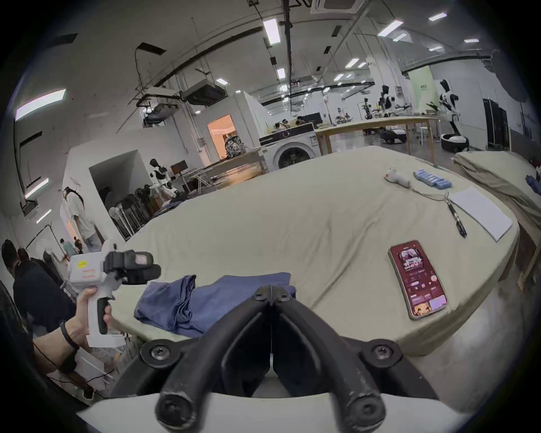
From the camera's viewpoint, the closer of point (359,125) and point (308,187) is point (308,187).
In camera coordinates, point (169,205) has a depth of 1.30 meters.
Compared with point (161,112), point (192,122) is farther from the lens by 1.34 meters.
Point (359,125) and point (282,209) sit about 1.47 meters from each other.
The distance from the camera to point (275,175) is 1.04 meters.
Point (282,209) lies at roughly 0.57 meters from the camera.
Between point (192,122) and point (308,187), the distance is 6.97 meters.
